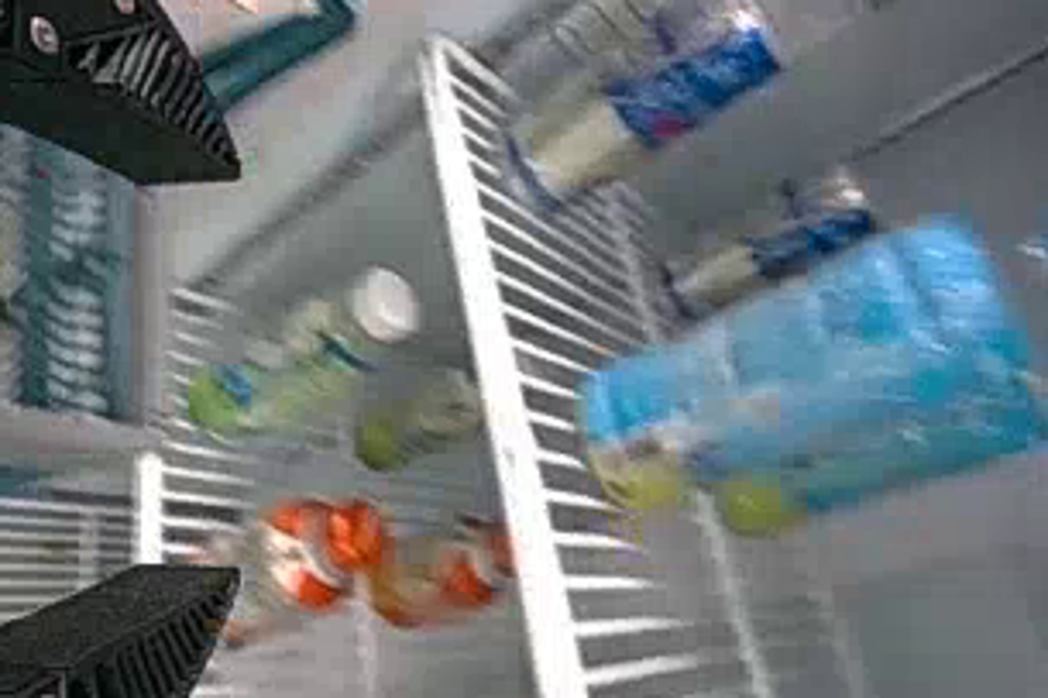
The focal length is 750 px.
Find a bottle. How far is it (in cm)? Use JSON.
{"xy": [403, 431], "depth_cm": 58.6}
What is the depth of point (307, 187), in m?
0.48
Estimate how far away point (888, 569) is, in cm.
50.3
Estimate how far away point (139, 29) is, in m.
0.14
